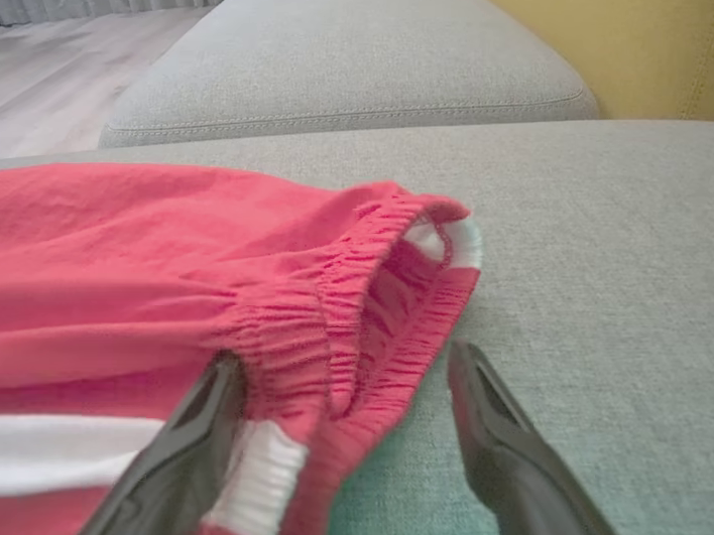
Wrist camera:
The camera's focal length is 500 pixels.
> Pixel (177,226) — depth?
roughly 19.8 cm
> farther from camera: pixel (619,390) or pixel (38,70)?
pixel (38,70)
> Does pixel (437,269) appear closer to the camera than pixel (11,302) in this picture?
no
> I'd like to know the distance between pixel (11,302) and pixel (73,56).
roughly 275.3 cm
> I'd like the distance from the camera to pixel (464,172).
roughly 27.9 cm
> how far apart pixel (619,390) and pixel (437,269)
roughly 7.0 cm
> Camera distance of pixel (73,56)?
roughly 238.2 cm
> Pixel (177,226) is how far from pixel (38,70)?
roughly 257.6 cm
